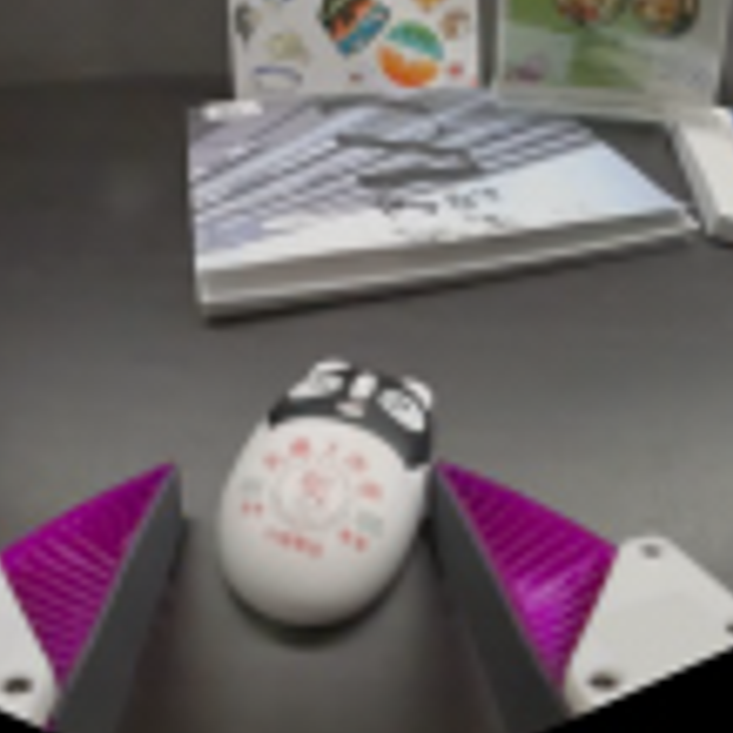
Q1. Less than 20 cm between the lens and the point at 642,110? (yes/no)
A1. No

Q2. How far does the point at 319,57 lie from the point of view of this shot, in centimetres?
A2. 42.5 cm

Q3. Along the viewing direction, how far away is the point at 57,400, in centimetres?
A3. 23.0 cm

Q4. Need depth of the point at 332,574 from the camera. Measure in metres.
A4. 0.161 m

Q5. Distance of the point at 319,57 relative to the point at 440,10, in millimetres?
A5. 112 mm

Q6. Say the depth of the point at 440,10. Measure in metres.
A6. 0.422 m

